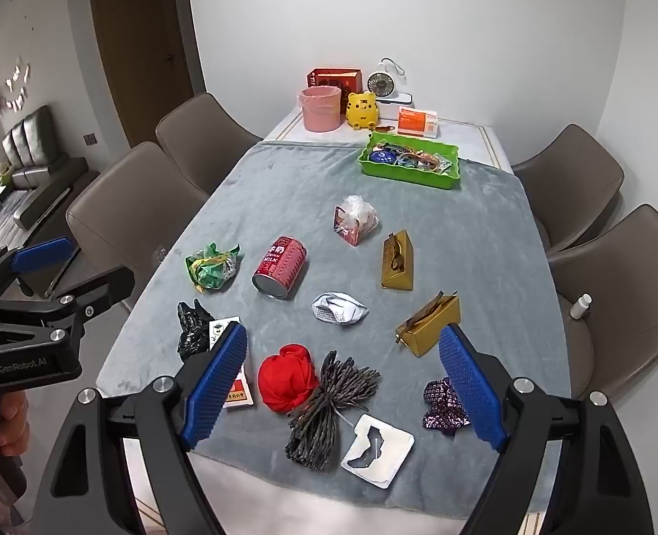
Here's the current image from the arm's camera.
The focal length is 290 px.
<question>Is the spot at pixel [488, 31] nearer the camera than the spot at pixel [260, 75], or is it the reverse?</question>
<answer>The spot at pixel [488, 31]</answer>
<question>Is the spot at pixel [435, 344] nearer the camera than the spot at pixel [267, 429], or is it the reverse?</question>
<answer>The spot at pixel [267, 429]</answer>
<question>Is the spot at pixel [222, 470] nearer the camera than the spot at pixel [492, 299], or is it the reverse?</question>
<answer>The spot at pixel [222, 470]</answer>
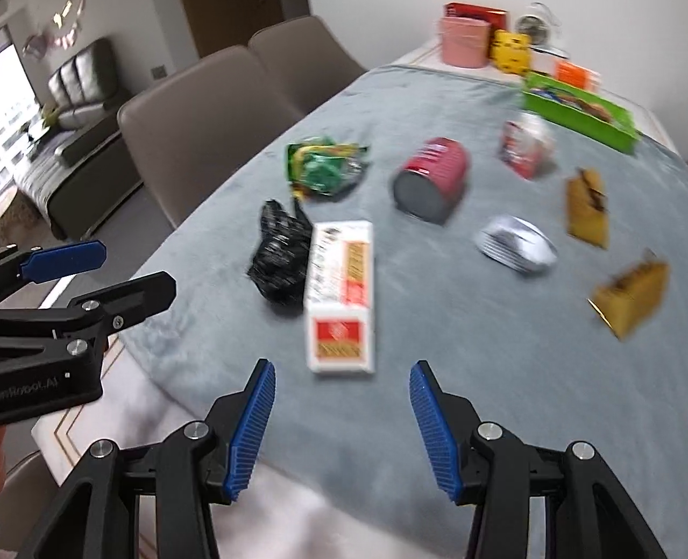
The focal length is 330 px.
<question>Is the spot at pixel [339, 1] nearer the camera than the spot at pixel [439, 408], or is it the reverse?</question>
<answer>The spot at pixel [439, 408]</answer>
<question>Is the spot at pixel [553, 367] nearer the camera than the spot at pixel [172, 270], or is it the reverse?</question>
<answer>The spot at pixel [553, 367]</answer>
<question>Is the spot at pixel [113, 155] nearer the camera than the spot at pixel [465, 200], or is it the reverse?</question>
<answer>The spot at pixel [465, 200]</answer>
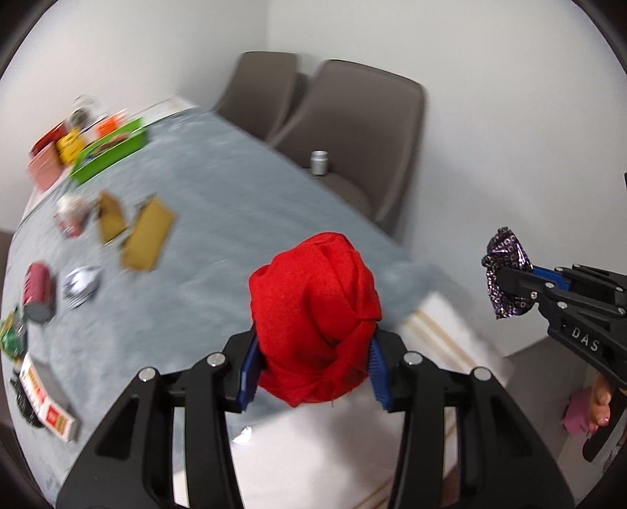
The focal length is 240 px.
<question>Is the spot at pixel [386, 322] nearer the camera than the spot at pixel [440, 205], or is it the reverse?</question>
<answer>The spot at pixel [386, 322]</answer>
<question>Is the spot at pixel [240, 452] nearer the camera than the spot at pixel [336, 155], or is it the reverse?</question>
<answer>The spot at pixel [240, 452]</answer>
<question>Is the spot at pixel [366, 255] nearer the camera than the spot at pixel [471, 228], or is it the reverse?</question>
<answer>The spot at pixel [366, 255]</answer>
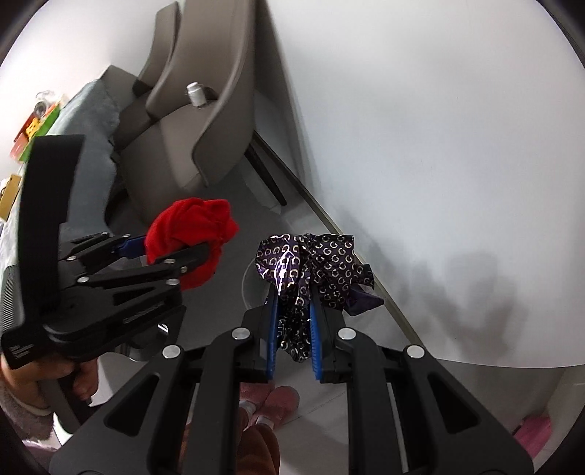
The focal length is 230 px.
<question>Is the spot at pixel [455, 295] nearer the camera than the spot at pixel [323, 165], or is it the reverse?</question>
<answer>The spot at pixel [455, 295]</answer>
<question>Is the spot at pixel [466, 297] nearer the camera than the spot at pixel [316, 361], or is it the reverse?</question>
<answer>The spot at pixel [316, 361]</answer>
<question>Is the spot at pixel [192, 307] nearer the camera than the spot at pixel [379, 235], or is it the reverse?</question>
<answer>The spot at pixel [379, 235]</answer>
